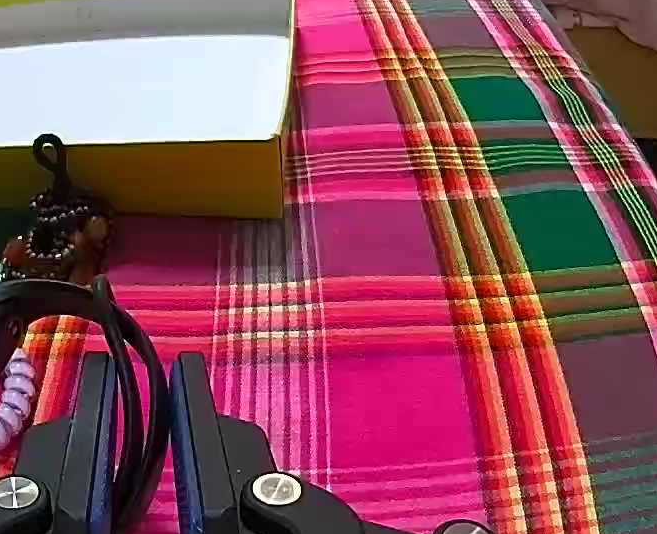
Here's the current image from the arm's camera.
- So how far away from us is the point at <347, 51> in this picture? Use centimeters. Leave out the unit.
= 28.8
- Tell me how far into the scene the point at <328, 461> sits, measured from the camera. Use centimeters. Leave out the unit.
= 15.5
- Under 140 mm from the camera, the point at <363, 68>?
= no
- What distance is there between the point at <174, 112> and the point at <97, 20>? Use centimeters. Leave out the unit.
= 10.1
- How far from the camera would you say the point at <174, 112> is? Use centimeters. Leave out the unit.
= 25.2
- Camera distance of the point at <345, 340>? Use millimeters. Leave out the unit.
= 181
